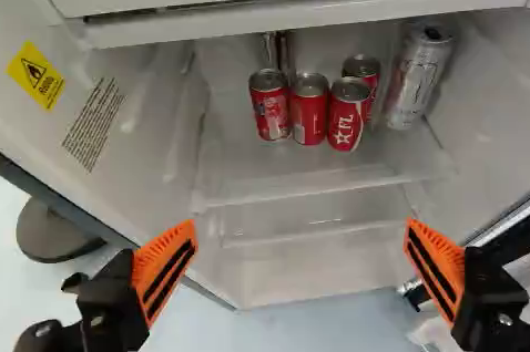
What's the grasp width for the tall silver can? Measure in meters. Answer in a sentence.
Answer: The true width of the tall silver can is 0.062 meters.
